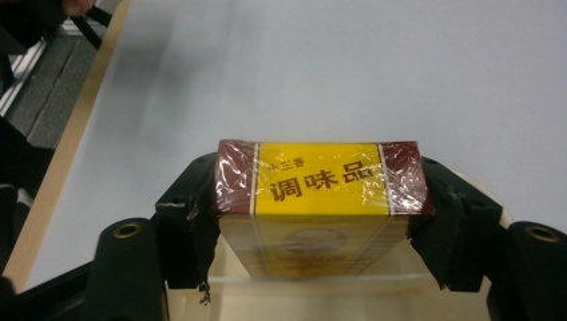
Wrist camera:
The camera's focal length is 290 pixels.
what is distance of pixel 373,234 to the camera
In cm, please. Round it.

8 centimetres

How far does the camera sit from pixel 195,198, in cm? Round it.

7 centimetres

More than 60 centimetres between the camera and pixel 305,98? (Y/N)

N

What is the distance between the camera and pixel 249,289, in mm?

187 millimetres

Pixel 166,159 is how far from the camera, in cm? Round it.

23 centimetres

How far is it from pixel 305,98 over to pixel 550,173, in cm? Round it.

20 centimetres

